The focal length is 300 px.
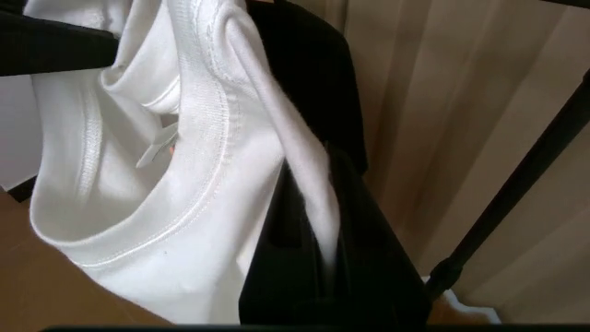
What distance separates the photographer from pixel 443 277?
428mm

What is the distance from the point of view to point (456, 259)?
400 mm

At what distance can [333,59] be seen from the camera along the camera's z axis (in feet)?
1.691

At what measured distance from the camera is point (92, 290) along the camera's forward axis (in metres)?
1.150

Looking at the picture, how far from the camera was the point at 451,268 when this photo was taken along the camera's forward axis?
412 mm
